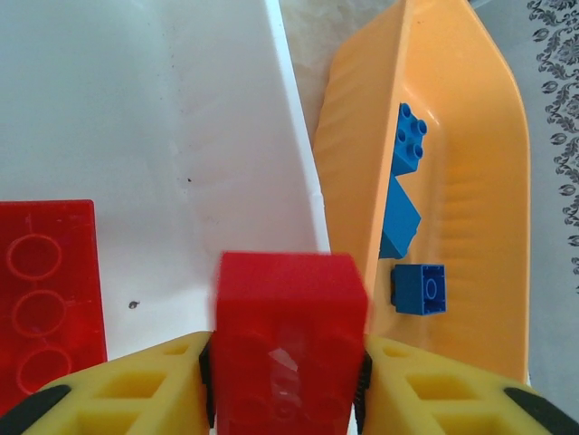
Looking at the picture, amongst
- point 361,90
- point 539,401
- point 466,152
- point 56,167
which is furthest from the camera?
point 466,152

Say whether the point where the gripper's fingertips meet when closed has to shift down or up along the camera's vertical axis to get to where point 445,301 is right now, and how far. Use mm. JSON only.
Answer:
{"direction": "down", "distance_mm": 20}

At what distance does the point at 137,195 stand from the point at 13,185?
0.132 ft

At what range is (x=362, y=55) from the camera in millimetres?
190

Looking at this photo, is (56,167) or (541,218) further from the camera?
(541,218)

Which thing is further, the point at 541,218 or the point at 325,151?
the point at 541,218

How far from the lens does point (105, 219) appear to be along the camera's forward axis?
0.436 feet

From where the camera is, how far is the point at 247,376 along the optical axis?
3.00 inches

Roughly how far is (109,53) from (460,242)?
0.26 meters

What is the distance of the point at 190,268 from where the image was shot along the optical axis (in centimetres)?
15.0

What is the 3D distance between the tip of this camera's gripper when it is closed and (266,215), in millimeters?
50

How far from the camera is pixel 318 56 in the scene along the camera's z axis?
0.725 feet

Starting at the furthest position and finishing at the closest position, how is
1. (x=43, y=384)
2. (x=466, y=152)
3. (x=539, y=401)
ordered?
(x=466, y=152), (x=43, y=384), (x=539, y=401)

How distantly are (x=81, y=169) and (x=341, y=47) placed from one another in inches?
6.54

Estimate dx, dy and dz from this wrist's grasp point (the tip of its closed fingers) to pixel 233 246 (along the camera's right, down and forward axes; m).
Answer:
(-0.021, -0.024, 0.049)

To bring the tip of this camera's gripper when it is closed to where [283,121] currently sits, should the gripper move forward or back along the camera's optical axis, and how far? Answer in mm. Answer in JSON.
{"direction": "forward", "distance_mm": 21}

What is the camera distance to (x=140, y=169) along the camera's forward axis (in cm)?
14.3

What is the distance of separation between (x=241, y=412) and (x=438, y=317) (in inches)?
8.65

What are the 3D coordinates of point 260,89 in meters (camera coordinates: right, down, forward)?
(-0.008, -0.044, 0.119)

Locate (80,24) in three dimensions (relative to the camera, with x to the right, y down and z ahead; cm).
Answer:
(-7.7, -7.4, 13.2)

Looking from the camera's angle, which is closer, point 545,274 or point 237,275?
point 237,275

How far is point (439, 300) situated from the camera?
0.781 ft

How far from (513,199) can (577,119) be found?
9.04 inches

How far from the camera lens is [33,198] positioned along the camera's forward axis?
0.12 m

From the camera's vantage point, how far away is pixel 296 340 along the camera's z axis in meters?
0.07

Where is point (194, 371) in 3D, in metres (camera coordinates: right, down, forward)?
(-0.018, 0.030, 0.071)

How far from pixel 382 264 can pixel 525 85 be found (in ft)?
1.14
